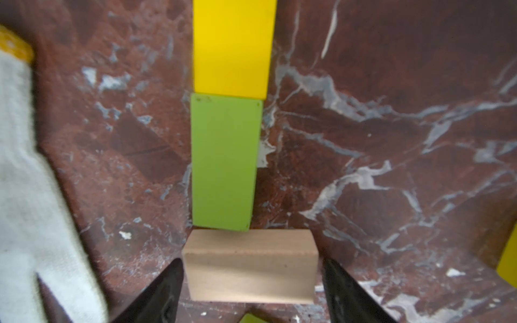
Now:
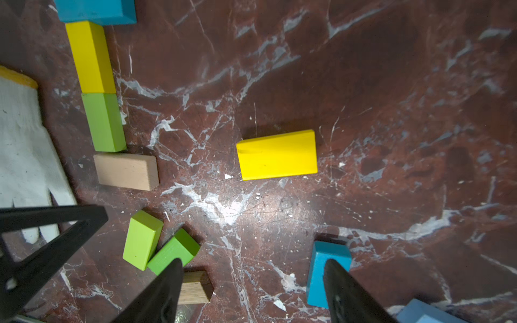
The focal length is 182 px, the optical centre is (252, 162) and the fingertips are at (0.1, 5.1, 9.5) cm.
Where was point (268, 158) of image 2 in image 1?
out of view
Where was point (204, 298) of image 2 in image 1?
out of view
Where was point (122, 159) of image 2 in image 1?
[260, 251]
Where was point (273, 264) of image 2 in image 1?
out of view
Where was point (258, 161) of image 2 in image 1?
out of view
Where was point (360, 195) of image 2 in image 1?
out of view
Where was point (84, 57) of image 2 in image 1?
out of view
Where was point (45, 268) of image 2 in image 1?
out of view
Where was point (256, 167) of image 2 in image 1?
out of view
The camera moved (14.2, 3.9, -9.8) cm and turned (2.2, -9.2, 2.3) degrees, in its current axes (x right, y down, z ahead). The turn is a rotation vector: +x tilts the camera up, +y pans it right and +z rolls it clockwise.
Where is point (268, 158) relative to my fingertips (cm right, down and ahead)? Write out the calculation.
Match in image 1: out of view, so can't triangulate
Estimated depth ≈ 14.3 cm
Right of the camera = (x − centre x) × depth ÷ focal length = (268 − 252) × 14.3 ÷ 182 = 1.3 cm
Down from the camera = (y − centre y) × depth ÷ focal length = (158 − 162) × 14.3 ÷ 182 = -0.3 cm
From the fingertips = (right, down, depth) − fingertips = (1.3, -0.3, 14.3) − (0.1, 5.1, 9.5) = (1.2, -5.4, 4.8) cm
Between the fingers? no
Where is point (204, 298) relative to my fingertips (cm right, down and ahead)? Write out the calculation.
Match in image 1: out of view, so can't triangulate
Estimated depth ≈ 20.2 cm
Right of the camera ≈ -5.4 cm
Down from the camera ≈ 14.2 cm
From the fingertips = (right, down, depth) − fingertips = (-5.4, 14.2, 20.2) − (0.1, 5.1, 9.5) = (-5.5, 9.1, 10.7) cm
Between the fingers? no
